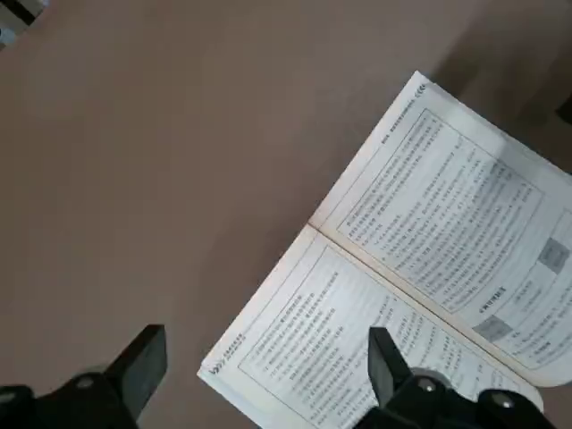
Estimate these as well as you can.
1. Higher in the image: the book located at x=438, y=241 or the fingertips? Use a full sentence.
The book located at x=438, y=241 is higher in the image.
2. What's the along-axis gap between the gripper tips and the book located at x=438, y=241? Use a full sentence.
The forward offset of the book located at x=438, y=241 from the gripper's fingertips along the tool axis is 13.7 centimeters.
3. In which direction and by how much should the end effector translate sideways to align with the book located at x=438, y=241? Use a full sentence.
Compared with the fingertips, the book located at x=438, y=241 sits off to the side by 13.1 centimeters to the right.
